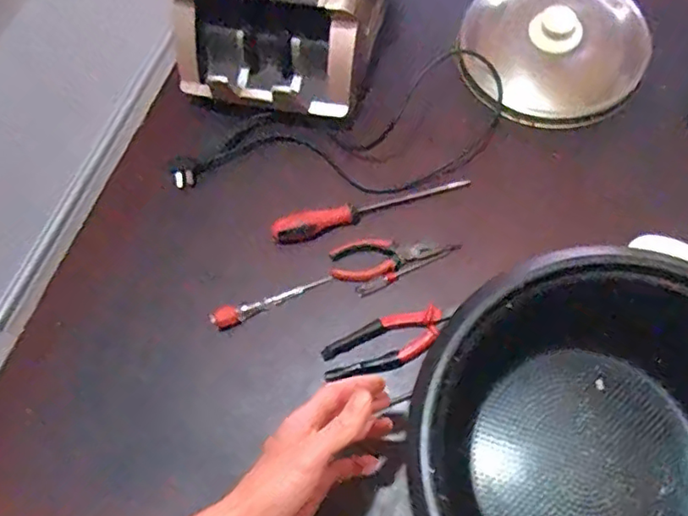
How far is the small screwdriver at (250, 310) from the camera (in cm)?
72.3
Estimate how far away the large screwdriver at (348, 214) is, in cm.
74.2
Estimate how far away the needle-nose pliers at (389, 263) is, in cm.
73.1
